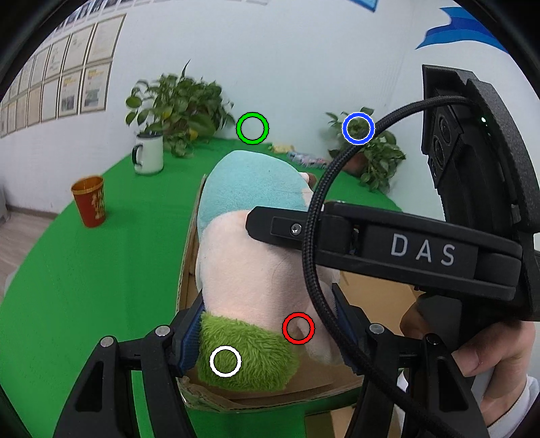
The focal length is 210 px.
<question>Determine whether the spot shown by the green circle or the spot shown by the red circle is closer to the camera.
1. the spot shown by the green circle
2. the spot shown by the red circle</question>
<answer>2</answer>
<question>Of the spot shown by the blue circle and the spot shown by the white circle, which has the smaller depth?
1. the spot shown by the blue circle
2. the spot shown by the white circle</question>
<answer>2</answer>
